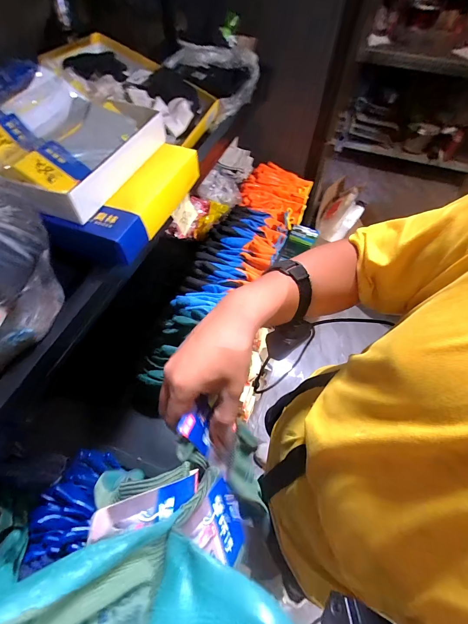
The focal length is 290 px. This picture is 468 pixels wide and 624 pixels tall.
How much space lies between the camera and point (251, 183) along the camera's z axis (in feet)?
3.61

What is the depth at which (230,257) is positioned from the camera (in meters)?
0.93

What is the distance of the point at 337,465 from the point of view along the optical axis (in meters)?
0.30

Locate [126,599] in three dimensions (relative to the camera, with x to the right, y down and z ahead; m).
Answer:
(-0.062, 0.165, 0.167)

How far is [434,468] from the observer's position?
0.701 feet

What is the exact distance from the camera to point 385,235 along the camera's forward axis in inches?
13.81

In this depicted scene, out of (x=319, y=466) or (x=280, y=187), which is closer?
(x=319, y=466)

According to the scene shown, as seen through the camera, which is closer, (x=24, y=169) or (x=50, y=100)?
(x=24, y=169)

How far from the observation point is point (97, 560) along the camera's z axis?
6.16 inches

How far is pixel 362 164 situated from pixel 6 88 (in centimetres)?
259.5

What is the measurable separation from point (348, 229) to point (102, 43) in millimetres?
1436

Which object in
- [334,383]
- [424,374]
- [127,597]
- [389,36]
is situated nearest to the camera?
[127,597]

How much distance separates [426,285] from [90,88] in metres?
0.83

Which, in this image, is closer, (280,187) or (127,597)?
(127,597)

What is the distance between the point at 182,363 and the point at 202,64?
3.072 feet

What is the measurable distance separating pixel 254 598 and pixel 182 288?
73.5 cm

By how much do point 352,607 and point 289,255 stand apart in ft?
3.92

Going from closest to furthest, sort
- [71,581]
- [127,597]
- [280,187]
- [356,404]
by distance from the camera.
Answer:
[71,581] → [127,597] → [356,404] → [280,187]

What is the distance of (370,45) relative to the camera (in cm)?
208.0

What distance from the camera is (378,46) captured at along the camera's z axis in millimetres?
2022

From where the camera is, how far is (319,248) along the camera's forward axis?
37.4 cm

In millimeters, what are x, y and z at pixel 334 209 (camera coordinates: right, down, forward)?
(581, -594, 1682)

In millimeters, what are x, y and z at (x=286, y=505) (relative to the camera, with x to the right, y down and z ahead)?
(77, 284, 427)
